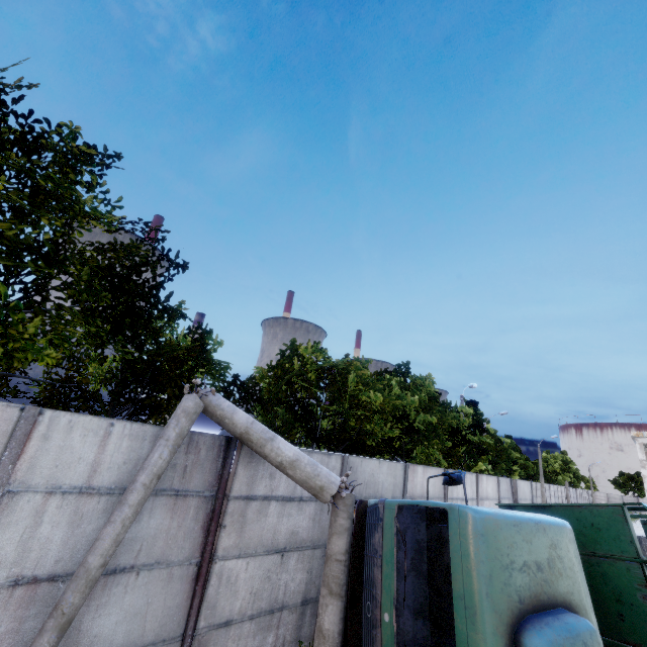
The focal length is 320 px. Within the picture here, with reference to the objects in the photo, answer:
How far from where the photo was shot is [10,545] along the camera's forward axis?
12.2 ft

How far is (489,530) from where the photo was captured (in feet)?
13.5

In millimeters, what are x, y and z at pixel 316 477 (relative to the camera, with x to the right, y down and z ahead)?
(-113, 2656, 5574)

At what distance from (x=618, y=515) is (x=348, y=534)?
155 inches

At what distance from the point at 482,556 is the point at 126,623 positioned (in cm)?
479

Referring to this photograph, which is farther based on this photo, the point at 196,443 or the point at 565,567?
the point at 196,443

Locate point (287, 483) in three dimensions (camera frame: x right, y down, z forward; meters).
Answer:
(-0.71, 3.15, 6.36)

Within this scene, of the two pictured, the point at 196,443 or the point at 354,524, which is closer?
the point at 196,443

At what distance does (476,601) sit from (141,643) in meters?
4.51

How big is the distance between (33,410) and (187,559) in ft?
10.3

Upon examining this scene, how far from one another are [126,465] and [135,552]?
1.21 metres

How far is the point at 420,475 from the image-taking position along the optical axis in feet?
33.5

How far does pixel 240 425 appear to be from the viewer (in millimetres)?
5508

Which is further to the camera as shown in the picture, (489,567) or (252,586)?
(252,586)

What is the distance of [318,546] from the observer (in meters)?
6.76

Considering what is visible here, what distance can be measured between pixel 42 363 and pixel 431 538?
783 centimetres

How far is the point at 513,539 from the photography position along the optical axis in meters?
4.12

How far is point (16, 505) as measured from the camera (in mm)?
3816

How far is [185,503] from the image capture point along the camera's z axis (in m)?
5.15

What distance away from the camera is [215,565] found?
5.22m

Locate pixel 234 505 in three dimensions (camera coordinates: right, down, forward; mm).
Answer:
(-1530, 3120, 5531)

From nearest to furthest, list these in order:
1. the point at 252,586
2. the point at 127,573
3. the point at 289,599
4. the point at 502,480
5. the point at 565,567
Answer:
the point at 565,567
the point at 127,573
the point at 252,586
the point at 289,599
the point at 502,480

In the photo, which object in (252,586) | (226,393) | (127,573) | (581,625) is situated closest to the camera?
(581,625)
